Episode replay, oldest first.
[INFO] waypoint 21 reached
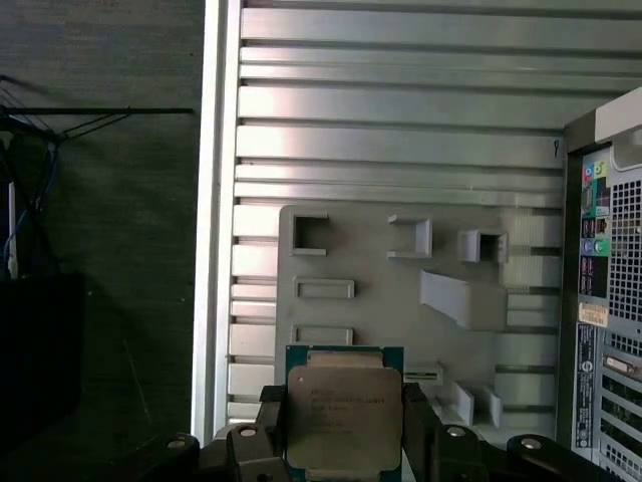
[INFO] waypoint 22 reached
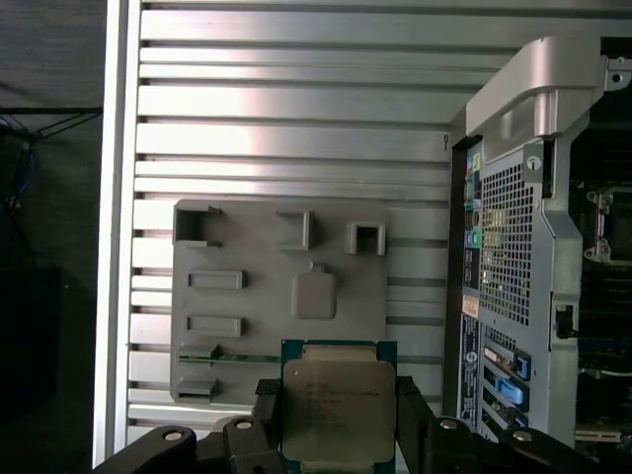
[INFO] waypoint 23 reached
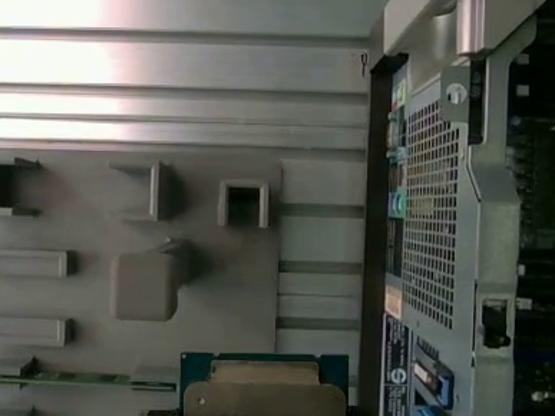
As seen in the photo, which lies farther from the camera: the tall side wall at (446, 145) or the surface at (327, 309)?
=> The surface at (327, 309) sits farther back.
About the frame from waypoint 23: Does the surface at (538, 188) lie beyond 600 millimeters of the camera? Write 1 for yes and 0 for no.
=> 0
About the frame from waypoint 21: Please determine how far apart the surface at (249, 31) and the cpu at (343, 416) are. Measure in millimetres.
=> Best guess: 386 millimeters.
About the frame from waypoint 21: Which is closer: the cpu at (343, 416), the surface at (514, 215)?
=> The cpu at (343, 416) is closest.
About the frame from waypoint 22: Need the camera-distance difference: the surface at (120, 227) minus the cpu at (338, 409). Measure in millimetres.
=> 267 millimeters behind.
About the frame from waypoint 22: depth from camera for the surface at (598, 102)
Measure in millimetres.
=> Around 294 millimeters.
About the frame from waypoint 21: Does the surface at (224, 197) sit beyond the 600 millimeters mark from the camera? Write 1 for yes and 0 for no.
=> 0
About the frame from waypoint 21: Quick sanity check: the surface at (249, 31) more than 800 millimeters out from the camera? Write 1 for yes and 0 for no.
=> 0
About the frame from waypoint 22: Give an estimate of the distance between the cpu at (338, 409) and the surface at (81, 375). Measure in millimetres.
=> About 1410 millimeters, straight-line.
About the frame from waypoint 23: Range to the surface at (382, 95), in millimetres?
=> The camera is 389 millimeters from the surface at (382, 95).
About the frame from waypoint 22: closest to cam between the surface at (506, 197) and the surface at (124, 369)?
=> Looks like the surface at (506, 197).
